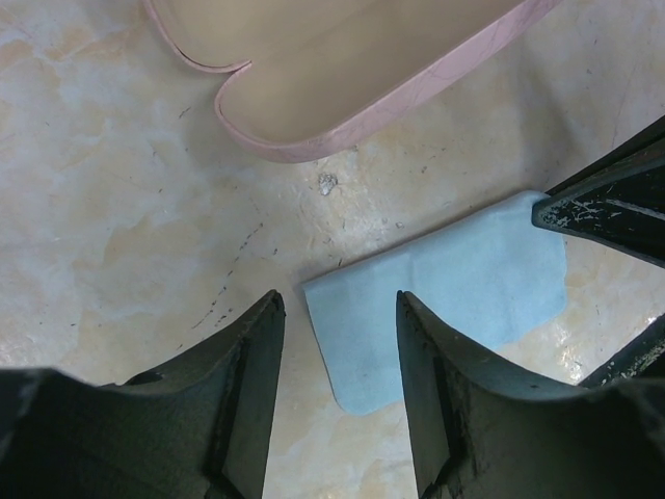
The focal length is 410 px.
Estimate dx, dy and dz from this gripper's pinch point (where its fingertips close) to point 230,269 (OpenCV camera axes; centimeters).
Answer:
(-4.4, -1.1, 1.2)

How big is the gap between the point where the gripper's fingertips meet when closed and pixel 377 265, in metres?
0.04

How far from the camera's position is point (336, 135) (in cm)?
11.8

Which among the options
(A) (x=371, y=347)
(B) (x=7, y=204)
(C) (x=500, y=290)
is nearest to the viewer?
(B) (x=7, y=204)

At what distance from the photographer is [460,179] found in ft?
0.64

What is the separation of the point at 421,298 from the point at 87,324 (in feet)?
0.45

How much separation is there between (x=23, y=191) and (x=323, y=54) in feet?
0.40

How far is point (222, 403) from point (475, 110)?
0.581 feet

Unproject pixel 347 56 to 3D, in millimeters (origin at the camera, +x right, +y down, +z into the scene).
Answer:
(4, -82, 172)

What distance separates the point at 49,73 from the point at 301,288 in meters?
0.12

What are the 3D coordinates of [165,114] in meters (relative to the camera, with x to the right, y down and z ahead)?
(-0.064, -0.050, 0.150)

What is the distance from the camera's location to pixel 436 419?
0.286ft

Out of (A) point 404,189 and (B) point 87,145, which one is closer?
(B) point 87,145

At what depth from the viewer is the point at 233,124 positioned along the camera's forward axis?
0.458ft

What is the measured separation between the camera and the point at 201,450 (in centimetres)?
6.4

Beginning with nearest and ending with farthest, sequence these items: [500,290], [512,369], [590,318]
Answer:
[512,369], [500,290], [590,318]

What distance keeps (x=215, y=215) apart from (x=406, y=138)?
0.09 m

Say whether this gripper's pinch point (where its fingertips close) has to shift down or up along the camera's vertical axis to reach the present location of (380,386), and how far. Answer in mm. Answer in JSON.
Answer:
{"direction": "down", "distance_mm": 43}

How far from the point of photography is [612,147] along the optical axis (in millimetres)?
228

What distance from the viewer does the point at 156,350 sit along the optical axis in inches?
6.03

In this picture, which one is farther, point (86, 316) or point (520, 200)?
point (520, 200)

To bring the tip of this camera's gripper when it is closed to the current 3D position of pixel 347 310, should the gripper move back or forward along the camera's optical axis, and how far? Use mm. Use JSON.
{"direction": "forward", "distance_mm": 26}

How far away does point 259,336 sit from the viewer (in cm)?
10.6

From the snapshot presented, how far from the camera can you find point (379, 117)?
12.5cm

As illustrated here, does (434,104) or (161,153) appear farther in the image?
(434,104)

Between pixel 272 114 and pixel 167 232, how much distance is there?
61mm

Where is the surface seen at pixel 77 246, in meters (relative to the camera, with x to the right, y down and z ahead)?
(-0.092, -0.001, 0.142)
